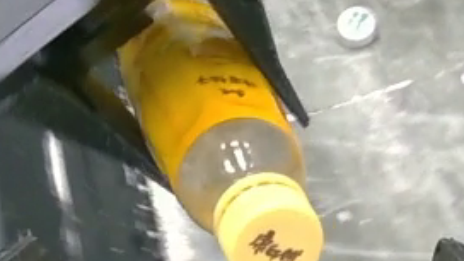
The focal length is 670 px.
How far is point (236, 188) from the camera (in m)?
0.212
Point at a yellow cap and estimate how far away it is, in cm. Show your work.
Position in the image: (268, 229)
Edges: (226, 254), (312, 208)
Size in pixels = √((312 - 226)² + (254 - 208)²) = 98 px
Real size ≈ 2.8 cm
Distance = focal length × real size / size in pixels = 670 × 2.8 / 98 = 19.1 cm
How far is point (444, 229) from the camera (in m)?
0.474
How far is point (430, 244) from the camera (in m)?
0.472
